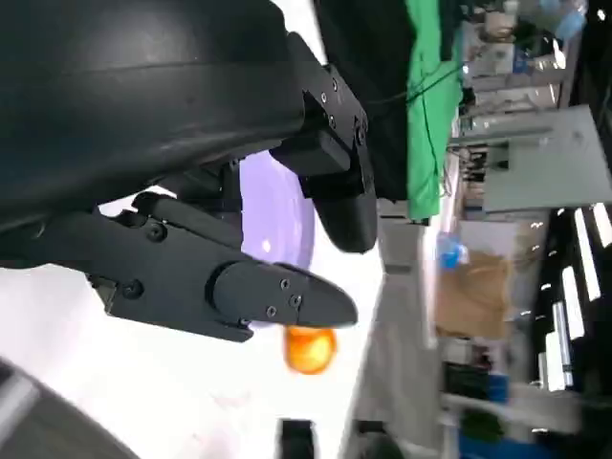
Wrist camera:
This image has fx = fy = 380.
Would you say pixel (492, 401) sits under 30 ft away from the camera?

yes

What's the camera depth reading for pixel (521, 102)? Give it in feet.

Estimated at 15 ft.

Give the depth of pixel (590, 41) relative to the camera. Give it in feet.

That's 12 ft.

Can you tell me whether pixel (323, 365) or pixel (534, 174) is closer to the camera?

pixel (323, 365)

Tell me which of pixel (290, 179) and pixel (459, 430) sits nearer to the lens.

It looks like pixel (290, 179) is nearer.

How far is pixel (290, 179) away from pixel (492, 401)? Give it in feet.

Somewhere around 21 ft.

